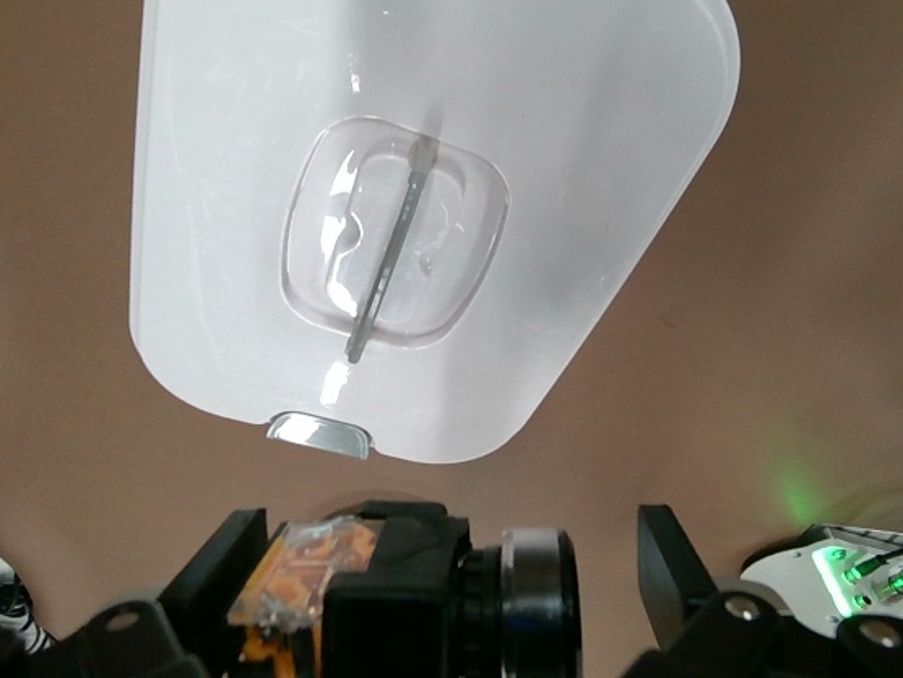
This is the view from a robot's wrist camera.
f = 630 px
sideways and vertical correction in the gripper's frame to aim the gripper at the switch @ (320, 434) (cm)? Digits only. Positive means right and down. [-9, 6]
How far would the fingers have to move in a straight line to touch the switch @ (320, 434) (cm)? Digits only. 25
